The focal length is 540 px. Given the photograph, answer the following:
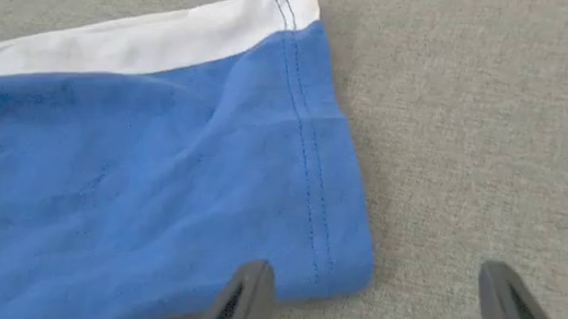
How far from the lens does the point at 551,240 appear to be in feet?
0.57

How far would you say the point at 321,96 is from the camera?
22.0 cm

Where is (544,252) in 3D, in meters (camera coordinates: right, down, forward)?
(0.088, 0.031, 0.170)

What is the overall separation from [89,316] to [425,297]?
10.5cm

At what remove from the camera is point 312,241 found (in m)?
0.18

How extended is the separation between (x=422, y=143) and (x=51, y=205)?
141 millimetres

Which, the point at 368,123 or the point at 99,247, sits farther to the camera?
the point at 368,123

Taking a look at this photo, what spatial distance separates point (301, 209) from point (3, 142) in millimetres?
130

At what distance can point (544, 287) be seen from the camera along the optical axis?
16.3 cm

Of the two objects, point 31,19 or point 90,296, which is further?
point 31,19

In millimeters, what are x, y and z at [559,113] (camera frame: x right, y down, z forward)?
(111, -20, 207)

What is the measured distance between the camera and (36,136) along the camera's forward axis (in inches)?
9.27

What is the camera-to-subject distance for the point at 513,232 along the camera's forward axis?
17.7cm

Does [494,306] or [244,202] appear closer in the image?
[494,306]

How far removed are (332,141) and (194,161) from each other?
0.165ft

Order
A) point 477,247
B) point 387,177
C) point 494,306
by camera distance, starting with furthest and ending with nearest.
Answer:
point 387,177, point 477,247, point 494,306

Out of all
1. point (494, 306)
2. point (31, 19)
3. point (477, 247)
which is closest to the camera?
point (494, 306)

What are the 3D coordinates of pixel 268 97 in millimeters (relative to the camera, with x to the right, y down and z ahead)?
(-5, -24, 220)

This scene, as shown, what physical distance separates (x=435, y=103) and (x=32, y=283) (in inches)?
6.37

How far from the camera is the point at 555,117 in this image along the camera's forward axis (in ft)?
0.68

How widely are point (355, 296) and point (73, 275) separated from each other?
0.09 metres

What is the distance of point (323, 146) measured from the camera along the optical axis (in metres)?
0.20

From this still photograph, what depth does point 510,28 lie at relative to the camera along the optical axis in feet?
0.81
